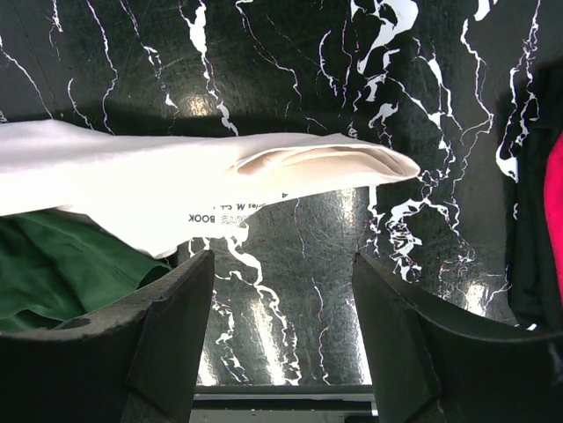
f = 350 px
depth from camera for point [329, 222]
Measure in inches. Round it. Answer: 11
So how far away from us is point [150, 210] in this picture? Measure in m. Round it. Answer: 0.27
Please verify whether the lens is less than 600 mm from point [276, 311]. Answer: Yes
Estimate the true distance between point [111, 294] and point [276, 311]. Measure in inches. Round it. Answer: 7
